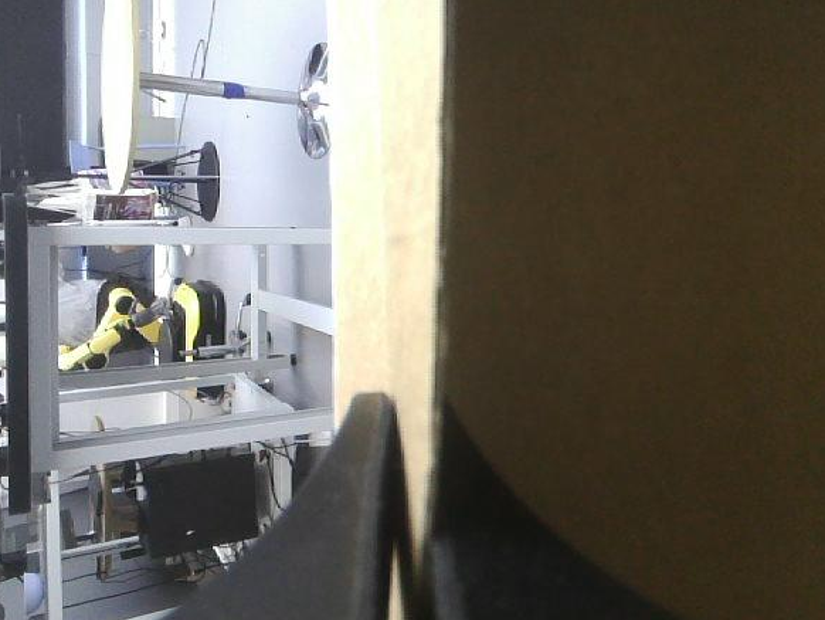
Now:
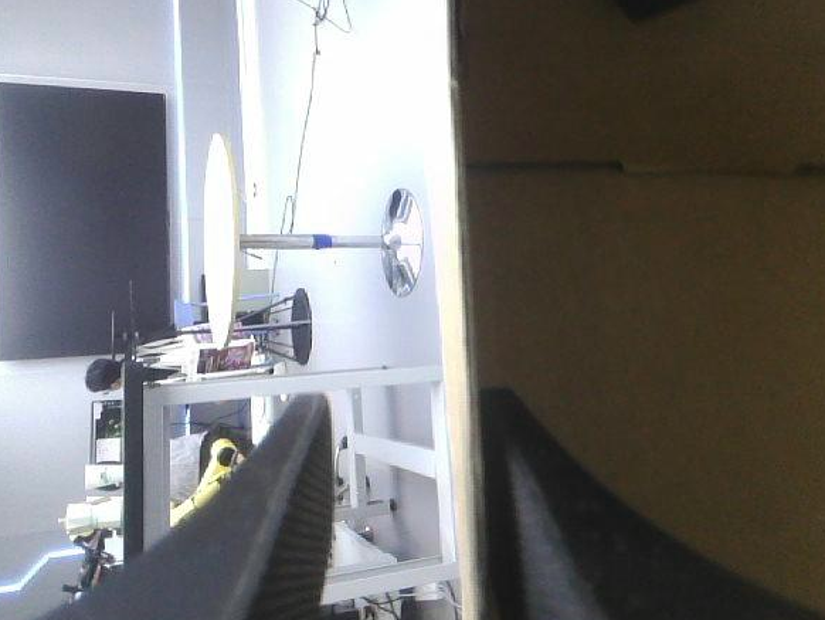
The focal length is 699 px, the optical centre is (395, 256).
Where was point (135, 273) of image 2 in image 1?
[25, 107]
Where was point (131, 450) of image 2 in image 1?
[14, 290]
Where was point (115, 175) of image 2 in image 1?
out of view
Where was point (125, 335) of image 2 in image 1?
[13, 172]
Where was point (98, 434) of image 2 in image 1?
out of view
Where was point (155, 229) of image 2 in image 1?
[47, 60]
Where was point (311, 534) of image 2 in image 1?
on the gripper
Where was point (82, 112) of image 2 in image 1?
out of view
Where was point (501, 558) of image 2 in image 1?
on the gripper
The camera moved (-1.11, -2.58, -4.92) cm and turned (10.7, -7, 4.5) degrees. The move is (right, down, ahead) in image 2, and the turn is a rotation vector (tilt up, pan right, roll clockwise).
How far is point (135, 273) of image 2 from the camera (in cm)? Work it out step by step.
Match in image 1: (25, 107)
Lens distortion: small
Without the rotation = (25, 107) rotated by (-10.7, 7, -4.5) degrees = (129, 268)
Parallax in x = 129 - 135 = -6 px, too small to triangulate
Depth by eye ~ 509.0 cm
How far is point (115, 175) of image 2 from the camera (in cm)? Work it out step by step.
Match in image 1: out of view, so can't triangulate
Depth by eye ~ 502.4 cm
